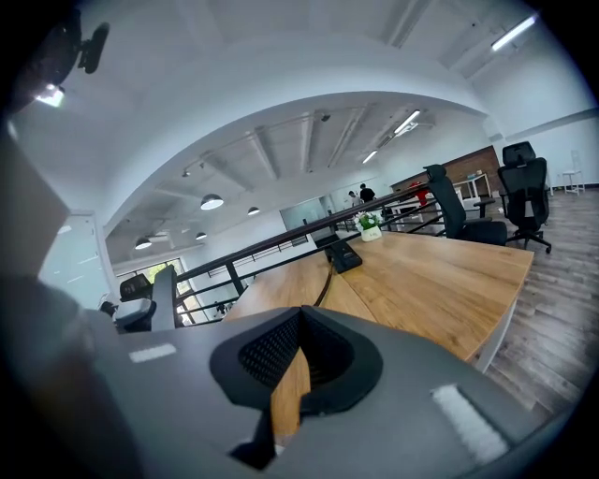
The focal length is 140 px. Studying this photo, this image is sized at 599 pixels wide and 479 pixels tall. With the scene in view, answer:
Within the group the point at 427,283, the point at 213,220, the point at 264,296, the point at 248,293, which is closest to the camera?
the point at 427,283

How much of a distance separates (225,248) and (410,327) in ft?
22.072

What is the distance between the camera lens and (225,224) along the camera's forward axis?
19.059ft

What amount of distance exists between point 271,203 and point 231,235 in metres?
2.276

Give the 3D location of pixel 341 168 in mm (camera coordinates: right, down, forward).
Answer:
(1801, -3078, 5894)

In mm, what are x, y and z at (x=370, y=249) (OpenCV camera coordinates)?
(368, 66, 709)

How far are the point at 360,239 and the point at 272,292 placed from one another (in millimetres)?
705

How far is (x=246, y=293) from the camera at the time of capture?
0.728 m

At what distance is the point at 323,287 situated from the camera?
51.3cm

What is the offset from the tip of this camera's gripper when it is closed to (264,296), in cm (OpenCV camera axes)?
(-16.4, 22.2, 51.2)

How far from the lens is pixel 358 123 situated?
3310 millimetres

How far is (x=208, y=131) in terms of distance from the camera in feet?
3.409

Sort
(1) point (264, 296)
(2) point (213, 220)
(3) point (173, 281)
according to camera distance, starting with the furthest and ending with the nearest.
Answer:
1. (2) point (213, 220)
2. (1) point (264, 296)
3. (3) point (173, 281)

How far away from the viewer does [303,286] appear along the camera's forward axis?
22.92 inches

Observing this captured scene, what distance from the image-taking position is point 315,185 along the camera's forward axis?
598.3 centimetres

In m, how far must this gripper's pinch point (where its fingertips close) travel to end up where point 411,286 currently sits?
0.371

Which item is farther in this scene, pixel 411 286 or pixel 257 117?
pixel 257 117

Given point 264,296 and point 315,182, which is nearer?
point 264,296

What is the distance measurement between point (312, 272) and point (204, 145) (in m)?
1.623

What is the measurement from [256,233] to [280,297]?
5743mm

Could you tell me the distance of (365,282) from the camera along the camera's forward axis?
43.4cm

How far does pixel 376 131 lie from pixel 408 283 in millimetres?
5564

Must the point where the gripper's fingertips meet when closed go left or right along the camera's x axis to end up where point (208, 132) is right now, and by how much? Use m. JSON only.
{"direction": "left", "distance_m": 0.895}

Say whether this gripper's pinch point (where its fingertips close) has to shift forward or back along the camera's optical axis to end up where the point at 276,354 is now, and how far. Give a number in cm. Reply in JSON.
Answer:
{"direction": "back", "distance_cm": 3.2}

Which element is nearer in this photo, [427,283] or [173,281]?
[173,281]

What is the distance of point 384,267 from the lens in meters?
0.472

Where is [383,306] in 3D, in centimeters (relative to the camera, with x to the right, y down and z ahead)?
(20.0, 16.9, 29.6)
